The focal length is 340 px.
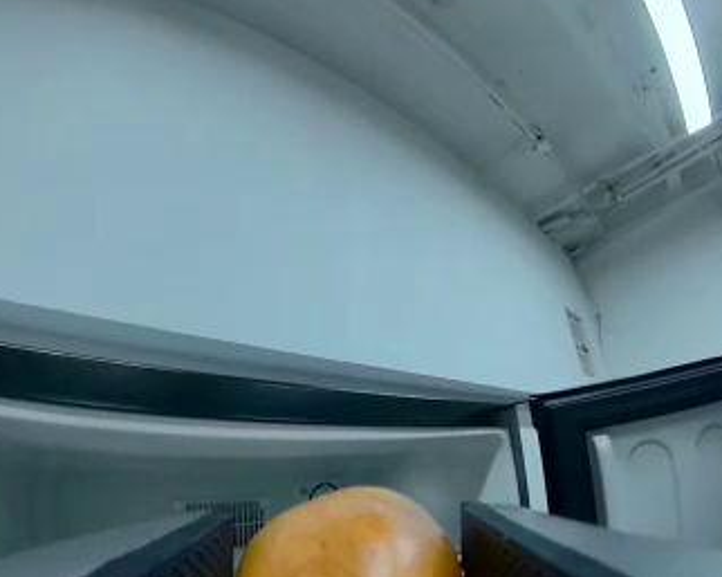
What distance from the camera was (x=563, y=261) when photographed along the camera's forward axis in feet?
9.610

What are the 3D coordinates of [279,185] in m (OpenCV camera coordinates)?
(-0.282, -0.365, 1.158)

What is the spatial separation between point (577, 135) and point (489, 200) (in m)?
0.969

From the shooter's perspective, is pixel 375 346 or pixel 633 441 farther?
pixel 375 346

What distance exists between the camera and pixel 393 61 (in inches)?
71.36

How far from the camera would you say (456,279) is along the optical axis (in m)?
1.573

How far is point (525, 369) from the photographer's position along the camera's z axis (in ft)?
5.444

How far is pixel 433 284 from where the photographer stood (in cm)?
145.2

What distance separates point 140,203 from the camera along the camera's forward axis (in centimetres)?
82.4

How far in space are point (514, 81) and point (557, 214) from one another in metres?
1.226

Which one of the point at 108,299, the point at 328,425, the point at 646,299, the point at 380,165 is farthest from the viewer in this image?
the point at 646,299

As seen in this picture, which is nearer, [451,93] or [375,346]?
[375,346]

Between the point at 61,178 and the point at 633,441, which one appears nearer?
the point at 633,441

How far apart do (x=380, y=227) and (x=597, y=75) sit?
2047mm

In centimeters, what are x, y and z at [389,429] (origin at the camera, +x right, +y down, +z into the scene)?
(1.7, 8.4, 19.0)

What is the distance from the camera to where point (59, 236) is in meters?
0.655

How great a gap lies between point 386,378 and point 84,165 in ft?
3.693

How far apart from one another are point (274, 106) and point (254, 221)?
0.652 metres

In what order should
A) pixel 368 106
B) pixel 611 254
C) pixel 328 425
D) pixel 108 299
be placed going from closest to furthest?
pixel 328 425
pixel 108 299
pixel 368 106
pixel 611 254

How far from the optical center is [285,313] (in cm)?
95.2

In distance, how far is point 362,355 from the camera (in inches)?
41.33

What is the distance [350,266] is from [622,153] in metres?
2.761

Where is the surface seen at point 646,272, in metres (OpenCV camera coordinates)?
(2.609, -0.222, 2.626)
